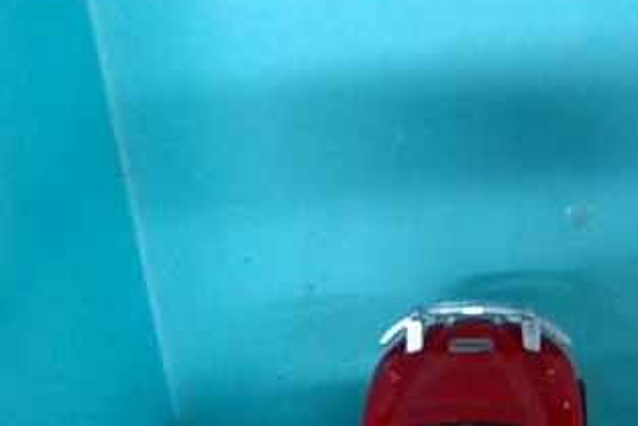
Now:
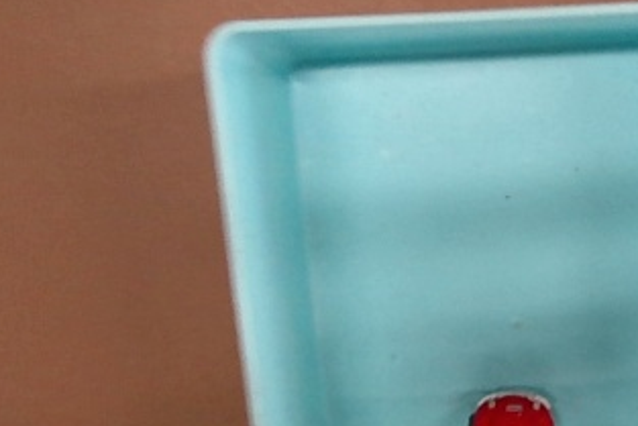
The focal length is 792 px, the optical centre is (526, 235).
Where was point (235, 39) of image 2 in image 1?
out of view
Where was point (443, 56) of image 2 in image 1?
out of view
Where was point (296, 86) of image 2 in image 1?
out of view
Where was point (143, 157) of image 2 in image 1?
out of view
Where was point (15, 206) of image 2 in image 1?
out of view
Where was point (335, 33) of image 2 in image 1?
out of view
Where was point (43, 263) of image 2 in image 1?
out of view
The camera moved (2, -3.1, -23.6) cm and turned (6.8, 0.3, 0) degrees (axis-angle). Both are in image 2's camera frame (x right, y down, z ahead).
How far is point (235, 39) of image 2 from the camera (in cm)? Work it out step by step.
Same point in image 1: out of view, so can't triangulate
Depth ≈ 31.5 cm
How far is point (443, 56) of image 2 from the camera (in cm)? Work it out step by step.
Same point in image 1: out of view, so can't triangulate
Depth ≈ 40.6 cm
